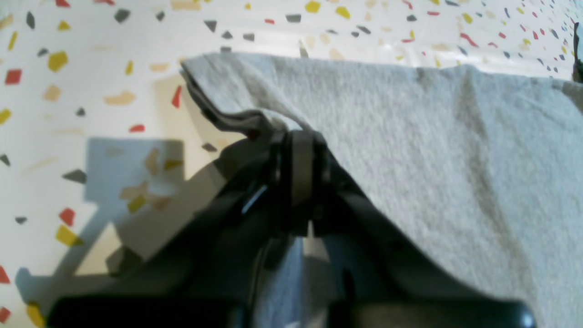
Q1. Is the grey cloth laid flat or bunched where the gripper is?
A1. Bunched and lifted

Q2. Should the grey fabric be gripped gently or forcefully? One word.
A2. Gently

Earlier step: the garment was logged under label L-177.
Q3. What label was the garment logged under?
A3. The garment was logged under L-177.

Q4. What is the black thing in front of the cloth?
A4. It is a robot gripper.

Q5. Which is the more faraway one, pixel [574, 263] or pixel [373, 219]?
A5. pixel [574, 263]

Q6. how far away is pixel [389, 171] from the camera in this shot
Report lengths in m.
A6. 0.16 m

Q7. At what distance from the camera does the shirt at [432, 136] appear (m)?
A7. 0.17 m

